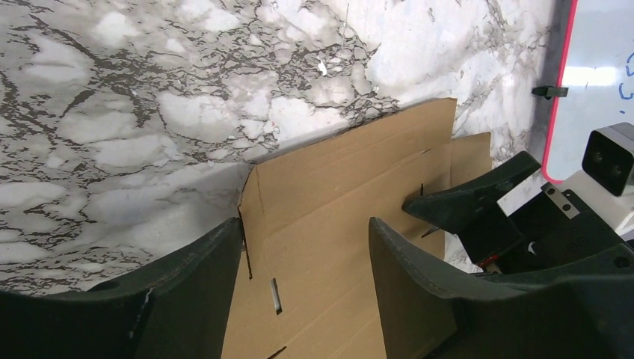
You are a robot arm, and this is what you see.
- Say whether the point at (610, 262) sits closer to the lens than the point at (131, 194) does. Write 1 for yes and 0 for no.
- 0
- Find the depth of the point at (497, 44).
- about 35.7 cm
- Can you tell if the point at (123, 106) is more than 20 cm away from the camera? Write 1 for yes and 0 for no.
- 0
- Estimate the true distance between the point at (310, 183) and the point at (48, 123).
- about 13.5 cm
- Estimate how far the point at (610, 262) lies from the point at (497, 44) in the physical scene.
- about 25.5 cm
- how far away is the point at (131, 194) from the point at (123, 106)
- about 3.9 cm
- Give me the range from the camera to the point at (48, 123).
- about 12.1 cm
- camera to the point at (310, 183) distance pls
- about 21.2 cm
